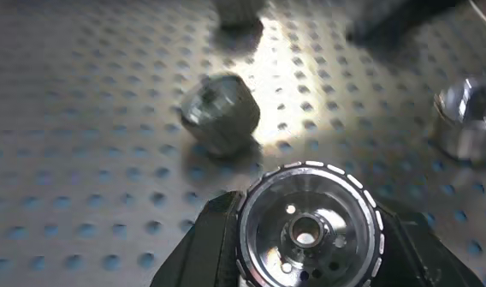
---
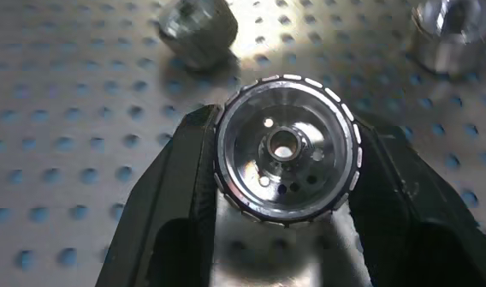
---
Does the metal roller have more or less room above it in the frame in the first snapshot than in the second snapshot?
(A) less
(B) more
B
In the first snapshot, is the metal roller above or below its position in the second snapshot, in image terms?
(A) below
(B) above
A
